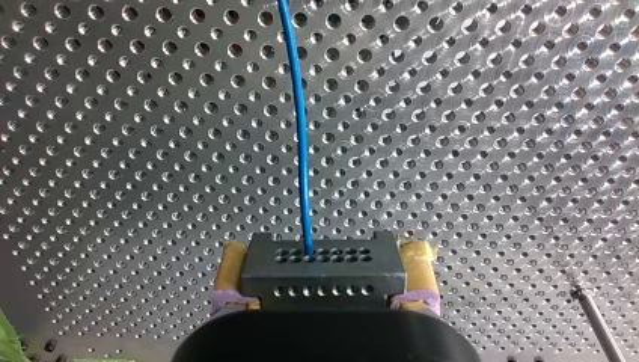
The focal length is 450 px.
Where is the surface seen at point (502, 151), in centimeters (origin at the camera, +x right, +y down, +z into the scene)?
(12.8, -3.0, 32.2)

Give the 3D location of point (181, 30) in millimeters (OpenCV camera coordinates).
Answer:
(-84, -98, 274)

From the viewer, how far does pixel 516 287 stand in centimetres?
41.3

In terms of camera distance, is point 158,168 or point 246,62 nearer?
point 246,62

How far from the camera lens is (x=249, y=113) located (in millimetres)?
308

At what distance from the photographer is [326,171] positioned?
337mm

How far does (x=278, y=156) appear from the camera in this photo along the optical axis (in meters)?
0.33

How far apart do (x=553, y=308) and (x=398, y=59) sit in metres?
0.30

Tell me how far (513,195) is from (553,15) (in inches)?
5.27

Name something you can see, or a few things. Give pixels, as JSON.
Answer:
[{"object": "dark connector block", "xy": [320, 276]}, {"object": "blue cable", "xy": [302, 136]}]

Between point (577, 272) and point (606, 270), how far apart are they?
0.02 m

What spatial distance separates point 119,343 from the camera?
484 mm

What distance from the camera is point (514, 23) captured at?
266 millimetres

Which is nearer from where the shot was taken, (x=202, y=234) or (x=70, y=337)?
(x=202, y=234)

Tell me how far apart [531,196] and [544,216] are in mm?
26

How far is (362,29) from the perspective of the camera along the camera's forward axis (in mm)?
271

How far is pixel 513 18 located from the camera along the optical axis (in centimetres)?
26.5

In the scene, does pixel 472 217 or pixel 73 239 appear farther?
pixel 73 239
